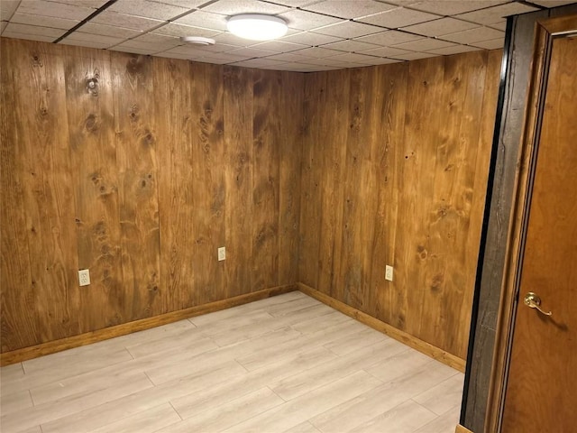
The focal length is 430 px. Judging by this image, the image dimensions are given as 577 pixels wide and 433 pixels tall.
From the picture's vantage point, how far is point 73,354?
3.14 metres

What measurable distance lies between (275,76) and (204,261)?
5.85 feet

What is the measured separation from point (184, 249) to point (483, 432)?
2514mm

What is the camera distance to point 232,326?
366 centimetres

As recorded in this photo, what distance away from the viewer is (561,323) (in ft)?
6.18

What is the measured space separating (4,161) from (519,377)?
3223 mm

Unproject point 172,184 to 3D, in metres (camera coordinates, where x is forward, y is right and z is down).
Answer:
(3.49, -0.94, -0.26)

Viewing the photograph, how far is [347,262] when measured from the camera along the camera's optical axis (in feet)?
12.7

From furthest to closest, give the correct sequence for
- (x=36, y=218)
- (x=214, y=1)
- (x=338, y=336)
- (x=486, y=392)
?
(x=338, y=336), (x=36, y=218), (x=486, y=392), (x=214, y=1)

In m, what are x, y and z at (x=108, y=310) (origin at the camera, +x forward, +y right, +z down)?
(3.35, -1.40, 0.73)

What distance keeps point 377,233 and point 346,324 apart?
85 cm

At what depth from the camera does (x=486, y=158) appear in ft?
9.02

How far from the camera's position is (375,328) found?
365cm

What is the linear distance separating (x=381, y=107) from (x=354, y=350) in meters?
1.90

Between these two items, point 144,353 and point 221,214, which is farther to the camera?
point 221,214

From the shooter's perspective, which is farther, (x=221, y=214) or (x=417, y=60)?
(x=221, y=214)

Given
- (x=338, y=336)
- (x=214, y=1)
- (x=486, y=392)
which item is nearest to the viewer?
(x=214, y=1)

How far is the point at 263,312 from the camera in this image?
3938 millimetres

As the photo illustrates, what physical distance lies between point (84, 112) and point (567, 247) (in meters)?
3.00

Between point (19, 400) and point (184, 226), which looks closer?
point (19, 400)

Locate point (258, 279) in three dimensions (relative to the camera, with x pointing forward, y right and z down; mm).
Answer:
(4188, -294, 610)

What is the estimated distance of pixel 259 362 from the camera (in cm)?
310

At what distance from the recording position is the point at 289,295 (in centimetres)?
434
